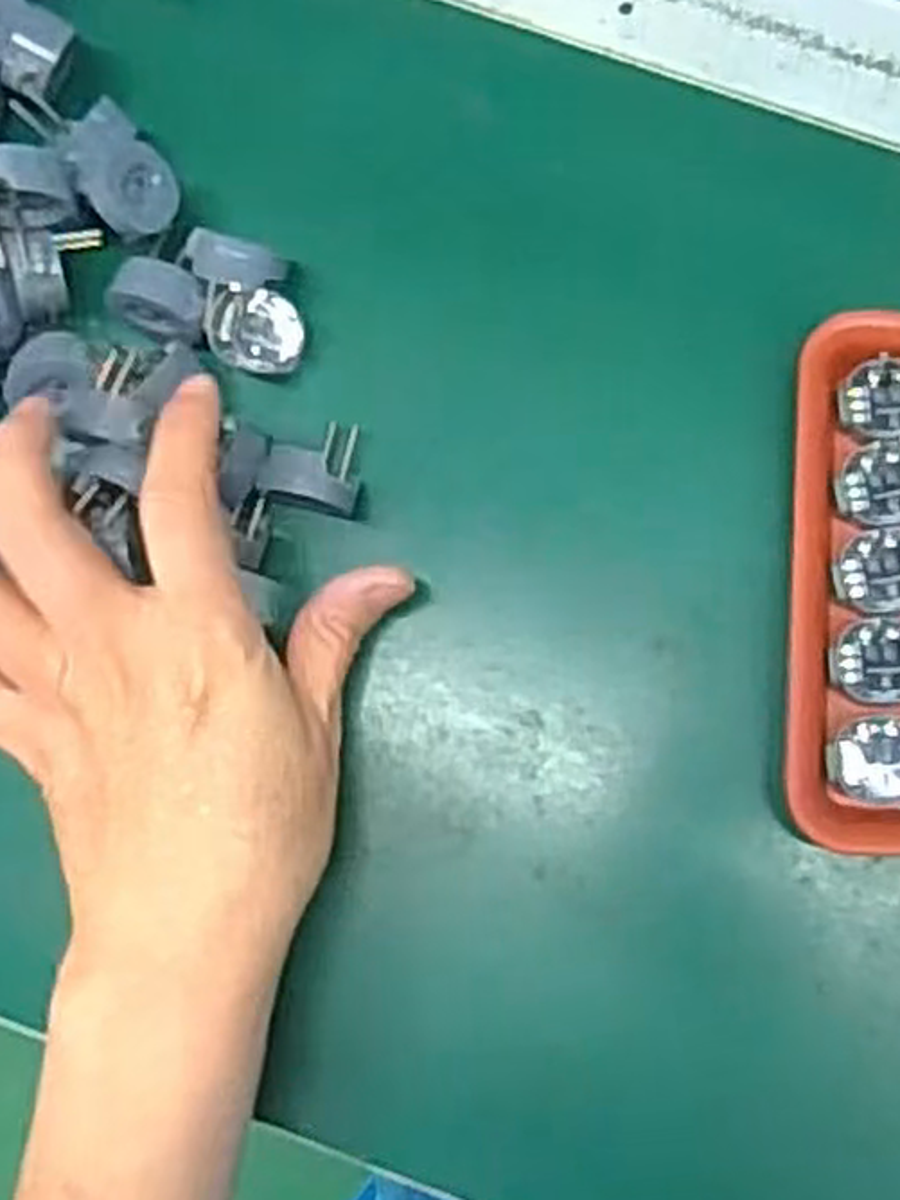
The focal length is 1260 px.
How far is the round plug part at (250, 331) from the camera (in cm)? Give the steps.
Endpoints: (205, 331), (307, 331)
Physical size ≈ 3.2 cm
Size in pixels = 307 - 205 = 102 px
Depth = focal length * physical size / size in pixels = 1260 * 3.2 / 102 = 39.5 cm
